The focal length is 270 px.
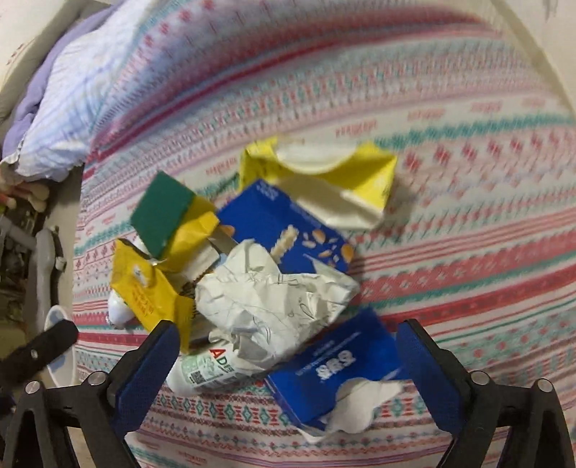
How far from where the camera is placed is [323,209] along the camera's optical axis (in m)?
0.20

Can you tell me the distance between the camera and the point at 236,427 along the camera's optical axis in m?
0.20

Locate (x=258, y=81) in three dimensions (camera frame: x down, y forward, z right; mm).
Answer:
(-195, 281, -38)

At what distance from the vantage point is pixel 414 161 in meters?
0.20

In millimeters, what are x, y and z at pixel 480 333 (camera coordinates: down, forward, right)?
(66, 155, 141)

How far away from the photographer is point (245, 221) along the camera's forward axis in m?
0.19

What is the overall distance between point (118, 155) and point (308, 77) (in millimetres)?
332

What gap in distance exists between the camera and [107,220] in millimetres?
339

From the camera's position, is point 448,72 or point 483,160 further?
point 448,72

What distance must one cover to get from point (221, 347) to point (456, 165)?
0.24m

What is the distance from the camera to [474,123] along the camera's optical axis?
0.614 feet

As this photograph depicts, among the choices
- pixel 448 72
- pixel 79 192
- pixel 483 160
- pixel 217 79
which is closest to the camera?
pixel 483 160

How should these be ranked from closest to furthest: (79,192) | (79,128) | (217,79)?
(217,79) → (79,128) → (79,192)

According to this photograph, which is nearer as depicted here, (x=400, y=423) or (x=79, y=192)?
(x=400, y=423)

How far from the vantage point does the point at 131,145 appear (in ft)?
1.19

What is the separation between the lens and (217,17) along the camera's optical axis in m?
0.20

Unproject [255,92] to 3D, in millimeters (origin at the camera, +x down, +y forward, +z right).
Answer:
(-179, 281, -41)

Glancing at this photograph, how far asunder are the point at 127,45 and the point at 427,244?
1.724ft

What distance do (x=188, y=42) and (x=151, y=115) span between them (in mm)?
143

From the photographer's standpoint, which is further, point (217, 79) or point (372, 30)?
point (217, 79)

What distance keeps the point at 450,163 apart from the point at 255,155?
16.2 cm

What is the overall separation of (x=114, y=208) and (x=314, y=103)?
0.31 meters

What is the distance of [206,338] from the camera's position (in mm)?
195
